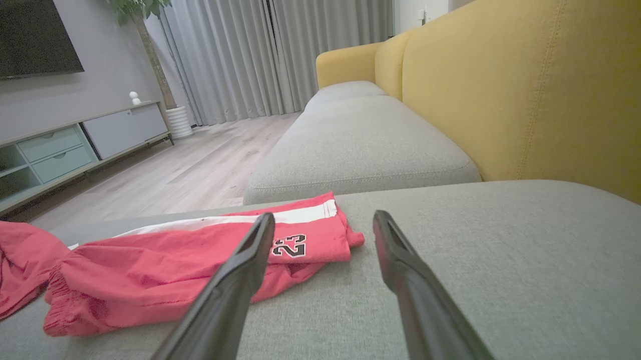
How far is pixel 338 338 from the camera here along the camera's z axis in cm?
18.4

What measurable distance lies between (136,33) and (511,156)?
375.3 centimetres

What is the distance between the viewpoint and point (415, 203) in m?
0.349

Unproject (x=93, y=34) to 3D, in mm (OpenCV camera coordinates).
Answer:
(-2148, -1575, 2205)

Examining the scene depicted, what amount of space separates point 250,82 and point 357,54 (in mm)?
1655

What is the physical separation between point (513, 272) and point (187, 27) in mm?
4107

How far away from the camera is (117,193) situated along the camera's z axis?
165.3cm

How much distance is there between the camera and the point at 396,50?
4.577 feet

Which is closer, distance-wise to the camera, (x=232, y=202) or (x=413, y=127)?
(x=413, y=127)

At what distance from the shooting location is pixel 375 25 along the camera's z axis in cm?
291.1

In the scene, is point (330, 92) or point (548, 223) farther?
point (330, 92)

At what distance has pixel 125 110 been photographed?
214.8 centimetres

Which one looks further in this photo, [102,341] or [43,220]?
[43,220]

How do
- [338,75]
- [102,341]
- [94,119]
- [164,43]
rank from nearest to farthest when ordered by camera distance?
[102,341], [94,119], [338,75], [164,43]

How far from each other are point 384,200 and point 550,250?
0.636 feet

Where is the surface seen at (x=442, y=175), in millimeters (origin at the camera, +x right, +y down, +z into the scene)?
(262, -55, 533)

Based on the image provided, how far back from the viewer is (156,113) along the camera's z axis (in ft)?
8.250

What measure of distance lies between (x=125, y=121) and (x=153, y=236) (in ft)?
8.281

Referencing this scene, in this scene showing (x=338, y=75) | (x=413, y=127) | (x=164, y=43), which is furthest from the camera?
(x=164, y=43)

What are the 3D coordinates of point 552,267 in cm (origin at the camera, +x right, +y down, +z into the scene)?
(20.7, 6.0, 21.5)

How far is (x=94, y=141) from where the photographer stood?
73.63 inches

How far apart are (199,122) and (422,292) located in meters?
4.198

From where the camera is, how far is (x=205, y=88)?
11.194 feet
